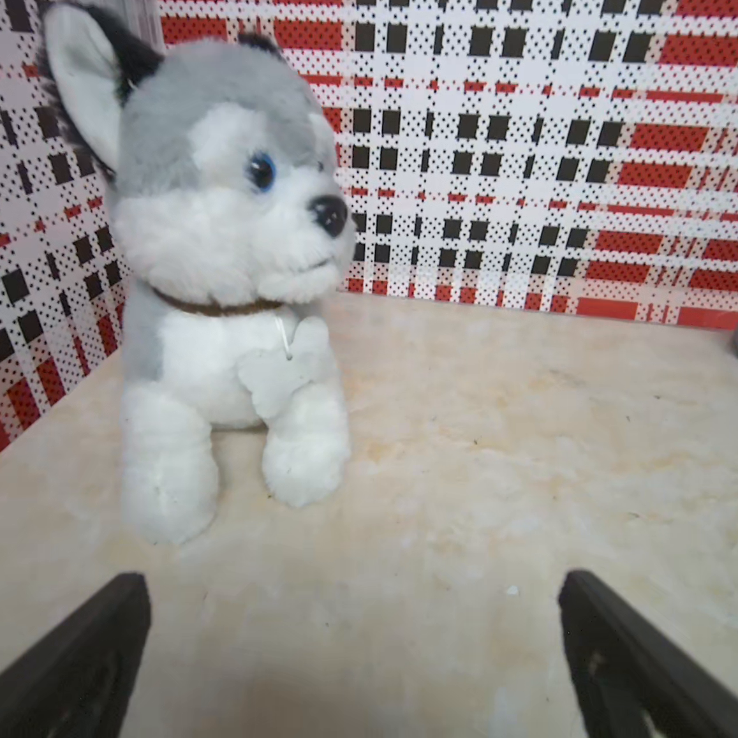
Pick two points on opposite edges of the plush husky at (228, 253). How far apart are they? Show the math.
True size ≈ 9.9 cm
Edges: (130, 271), (355, 231)
Size in the image = √((355 - 130)² + (271 - 231)²) = 229 px
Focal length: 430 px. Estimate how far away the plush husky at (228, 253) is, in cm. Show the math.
Distance = focal length × true size / size in the image = 430 × 9.9 / 229 = 18.6 cm
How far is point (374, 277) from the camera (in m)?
0.544
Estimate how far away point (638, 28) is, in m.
0.386
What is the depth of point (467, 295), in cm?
53.9
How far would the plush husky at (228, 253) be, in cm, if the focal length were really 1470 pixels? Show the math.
Distance = focal length × true size / size in the image = 1470 × 9.9 / 229 = 63.6 cm
